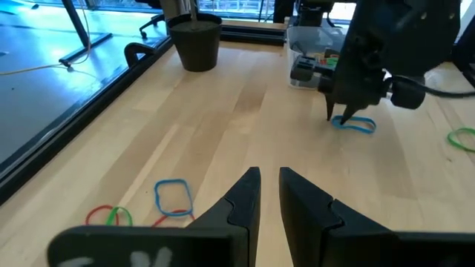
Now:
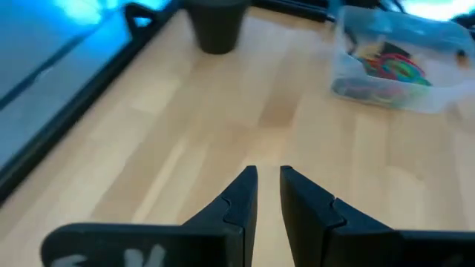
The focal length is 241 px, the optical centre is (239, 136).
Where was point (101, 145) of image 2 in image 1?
[110, 133]
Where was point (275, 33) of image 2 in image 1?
[244, 55]
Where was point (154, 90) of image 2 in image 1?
[151, 97]
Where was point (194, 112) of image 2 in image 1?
[183, 107]
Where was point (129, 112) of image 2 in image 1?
[131, 111]
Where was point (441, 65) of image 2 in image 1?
hidden
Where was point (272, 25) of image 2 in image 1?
[242, 51]
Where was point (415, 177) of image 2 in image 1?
[361, 132]
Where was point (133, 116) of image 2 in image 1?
[135, 114]
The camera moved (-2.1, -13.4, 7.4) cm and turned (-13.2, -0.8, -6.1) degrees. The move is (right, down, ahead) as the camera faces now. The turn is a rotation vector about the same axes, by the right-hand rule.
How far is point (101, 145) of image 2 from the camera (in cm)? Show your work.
Match in image 1: (110, 133)
Lens distortion: small
With the camera's turn undone = (110, 133) rotated by (13.2, 0.8, 6.1) degrees = (114, 62)
Shift in y = 62 − 145 = -83 px
Pixels from centre = 62 − 136 = -74 px
Depth = (focal length × move down − pixels from centre × move ahead) ÷ shift = (241 × (-13.4) − (-74) × 7.4) ÷ (-83) = (-3229.4 − (-547.6)) ÷ (-83) = -2681.8 ÷ (-83) = 32.3 cm
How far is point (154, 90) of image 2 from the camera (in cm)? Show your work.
Match in image 1: (151, 97)
Lens distortion: small
With the camera's turn undone = (151, 97) rotated by (13.2, 0.8, 6.1) degrees = (157, 27)
Shift in y = 27 − 90 = -63 px
Pixels from centre = 27 − 136 = -109 px
Depth = (focal length × move down − pixels from centre × move ahead) ÷ shift = (241 × (-13.4) − (-109) × 7.4) ÷ (-63) = (-3229.4 − (-806.6)) ÷ (-63) = -2422.8 ÷ (-63) = 38.5 cm
